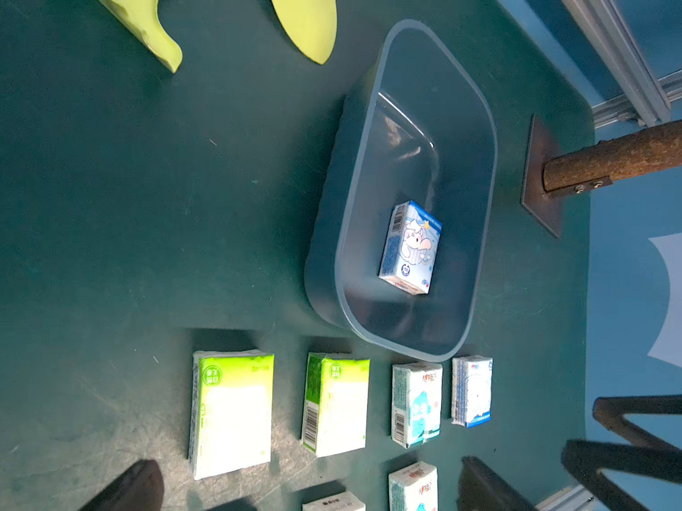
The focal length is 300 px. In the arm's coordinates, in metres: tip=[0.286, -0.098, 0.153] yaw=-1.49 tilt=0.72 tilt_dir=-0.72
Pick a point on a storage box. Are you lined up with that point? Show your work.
Storage box: pixel (462, 196)
Spot straight below the gripper: (216, 374)
Error right in the picture ≈ 0.240 m
Error up in the picture ≈ 0.135 m
Picture right, in the arm's axes = (cos(yaw), sin(yaw)) = (cos(-1.49), sin(-1.49)) = (0.081, -0.997)
Picture up, in the arm's axes = (-sin(yaw), cos(yaw)) = (0.997, 0.081)
Move = error right × picture right + error up × picture up = 0.240 × (0.081, -0.997) + 0.135 × (0.997, 0.081) = (0.154, -0.228) m
Target = tip + move = (0.286, -0.098) + (0.154, -0.228) = (0.440, -0.326) m
Distance to move = √(0.154² + (-0.228)²) = 0.275 m
Lined up (within 0.02 m)? 0.275 ≥ 0.02, so no
